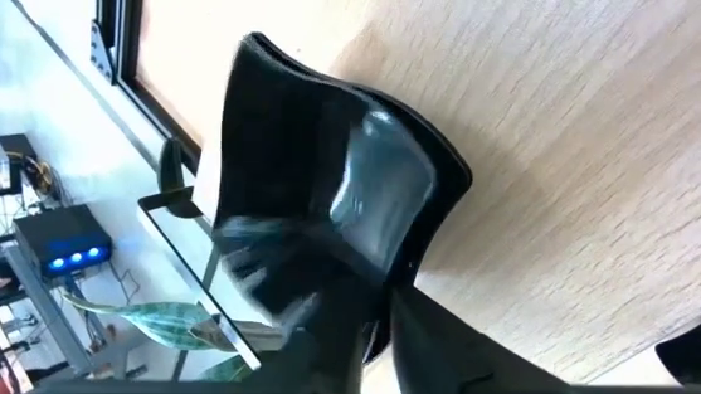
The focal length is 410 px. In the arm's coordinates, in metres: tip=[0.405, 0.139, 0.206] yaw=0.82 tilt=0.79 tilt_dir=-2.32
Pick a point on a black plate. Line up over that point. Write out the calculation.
Black plate: at (331, 215)
Going straight down, the gripper lands at: (471, 252)
Offset right in the image ≈ -0.041 m
Offset up in the image ≈ 0.009 m
Image right, in the arm's axes = (cos(yaw), sin(yaw)) = (cos(0.82), sin(0.82)) = (0.682, 0.731)
Image up, in the arm's axes = (-sin(yaw), cos(yaw)) = (-0.731, 0.682)
Move = offset right × image right + offset up × image up = -0.041 × (0.682, 0.731) + 0.009 × (-0.731, 0.682) = (-0.035, -0.024) m
Target = tip + move = (0.405, 0.139) + (-0.035, -0.024) = (0.370, 0.115) m
Length of the move = √((-0.035)² + (-0.024)²) = 0.042 m
Lined up already (within 0.02 m)? 0.042 ≥ 0.02, so no
